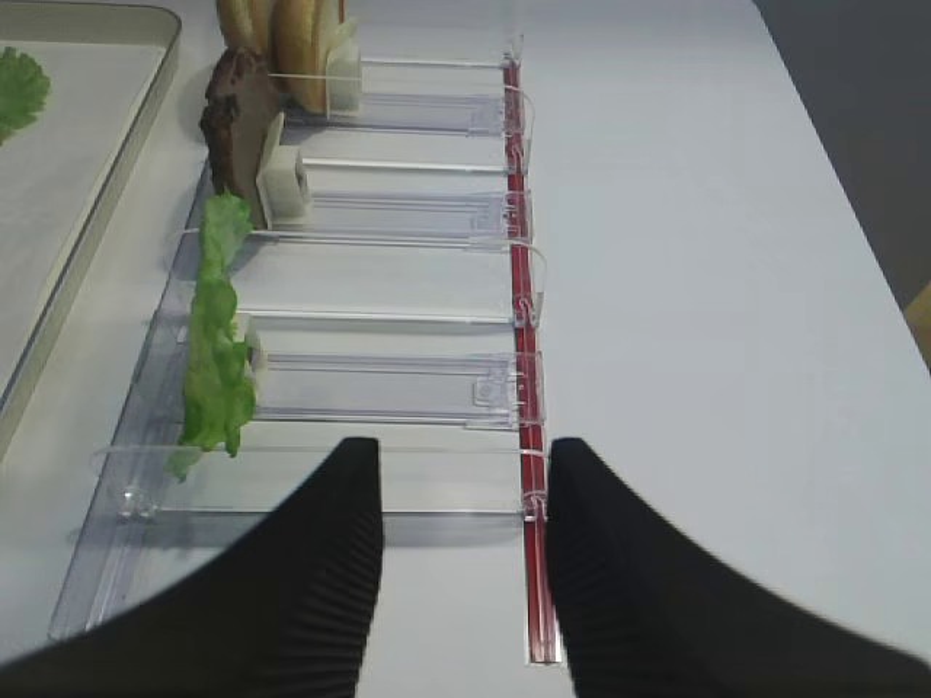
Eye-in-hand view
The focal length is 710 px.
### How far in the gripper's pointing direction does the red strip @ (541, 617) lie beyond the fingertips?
About 0.111 m along the axis.

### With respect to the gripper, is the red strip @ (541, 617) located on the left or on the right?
right

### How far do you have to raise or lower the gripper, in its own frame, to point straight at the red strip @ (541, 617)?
Offset is 0.138 m down.

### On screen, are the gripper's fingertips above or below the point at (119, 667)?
The gripper's fingertips appear above the point at (119, 667) in the image.

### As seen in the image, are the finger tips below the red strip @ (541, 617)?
No.

